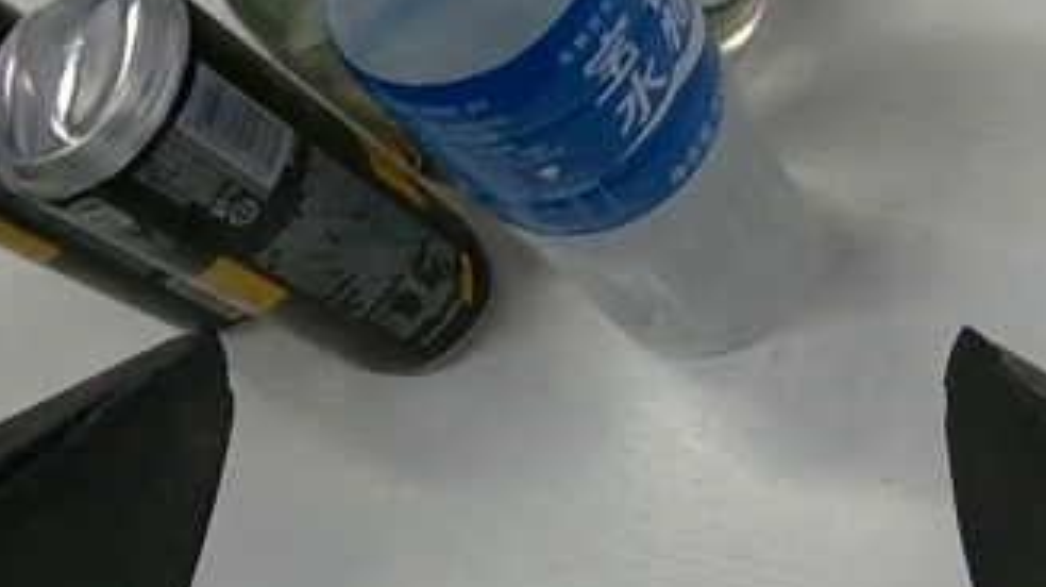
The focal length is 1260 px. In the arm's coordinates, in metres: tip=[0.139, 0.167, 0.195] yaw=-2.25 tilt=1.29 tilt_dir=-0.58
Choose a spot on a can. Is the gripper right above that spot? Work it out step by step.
Can: at (135, 113)
Where the gripper would land: (868, 565)
Offset right in the picture ≈ -0.120 m
Offset up in the picture ≈ 0.078 m
Picture right, in the arm's axes = (cos(yaw), sin(yaw)) = (cos(-2.25), sin(-2.25)) = (-0.628, -0.778)
Picture up, in the arm's axes = (-sin(yaw), cos(yaw)) = (0.778, -0.628)
Move = offset right · picture right + offset up · picture up = -0.120 · (-0.628, -0.778) + 0.078 · (0.778, -0.628) = (0.136, 0.044) m
Goal = tip + move = (0.139, 0.167) + (0.136, 0.044) = (0.275, 0.211) m
Length of the move = √(0.136² + 0.044²) = 0.143 m
Lined up (within 0.02 m)? 0.143 ≥ 0.02, so no
